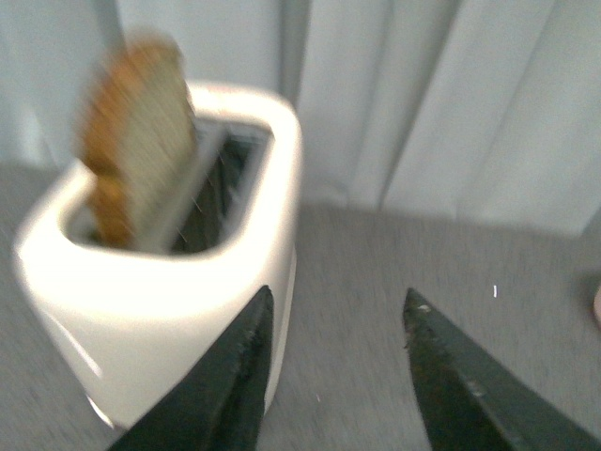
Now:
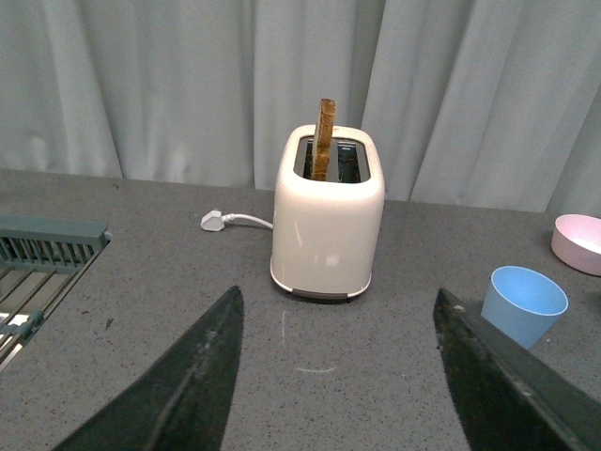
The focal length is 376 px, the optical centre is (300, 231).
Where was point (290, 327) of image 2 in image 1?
out of view
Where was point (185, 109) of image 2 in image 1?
[14, 50]
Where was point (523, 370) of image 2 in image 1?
on the gripper
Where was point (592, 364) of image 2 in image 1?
out of view
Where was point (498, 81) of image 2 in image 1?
[545, 20]
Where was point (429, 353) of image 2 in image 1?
out of view
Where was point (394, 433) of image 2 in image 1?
out of view
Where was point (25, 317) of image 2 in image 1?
out of view
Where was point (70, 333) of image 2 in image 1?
out of view
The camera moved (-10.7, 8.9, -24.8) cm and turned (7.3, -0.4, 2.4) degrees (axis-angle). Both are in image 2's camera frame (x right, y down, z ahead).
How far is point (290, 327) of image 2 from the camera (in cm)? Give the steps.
Same point in image 1: out of view, so can't triangulate
Estimated depth ≈ 45.5 cm
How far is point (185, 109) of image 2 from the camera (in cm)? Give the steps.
Same point in image 1: (14, 50)
Lens distortion: small
With the camera's turn undone = (14, 50) rotated by (-7.3, 0.4, -2.4) degrees = (26, 118)
Disparity in x = 26 - 185 = -159 px
Pixels from centre = 26 - 300 = -274 px
Depth = (focal length * move right - pixels from centre * move ahead) / disparity = (376 * (-10.7) - (-274) * (-24.8)) / (-159) = (-4023.2 - 6795.2) / (-159) = -10818.4 / (-159) = 68.0 cm
